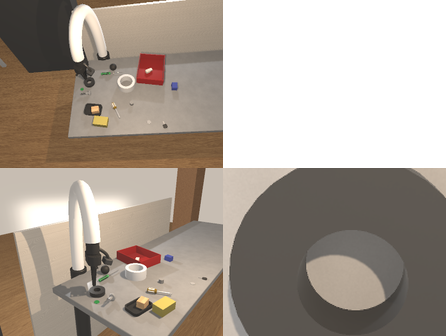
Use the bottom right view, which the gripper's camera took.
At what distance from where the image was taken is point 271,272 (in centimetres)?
13.0

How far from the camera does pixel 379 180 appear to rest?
120mm

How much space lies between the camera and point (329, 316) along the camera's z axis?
0.142 metres

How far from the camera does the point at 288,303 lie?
0.132 meters

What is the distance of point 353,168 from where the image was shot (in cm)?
12.0
